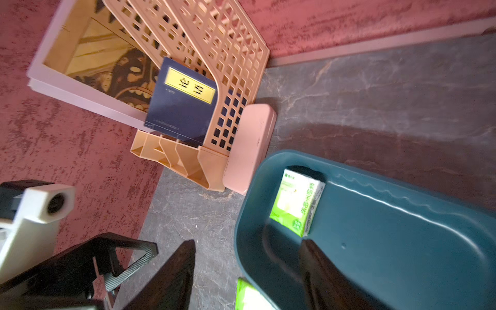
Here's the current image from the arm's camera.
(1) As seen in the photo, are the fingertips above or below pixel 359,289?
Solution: above
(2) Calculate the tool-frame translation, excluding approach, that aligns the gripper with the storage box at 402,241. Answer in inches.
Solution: 6.7 inches right; 3.0 inches down
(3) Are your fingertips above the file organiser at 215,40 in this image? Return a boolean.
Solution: false
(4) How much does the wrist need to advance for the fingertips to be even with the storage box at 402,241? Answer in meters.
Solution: 0.066 meters
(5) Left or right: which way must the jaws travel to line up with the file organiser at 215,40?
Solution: left
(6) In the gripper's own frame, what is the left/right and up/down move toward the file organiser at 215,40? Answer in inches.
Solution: 2.2 inches left; 4.5 inches up
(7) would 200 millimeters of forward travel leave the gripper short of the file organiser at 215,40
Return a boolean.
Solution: true
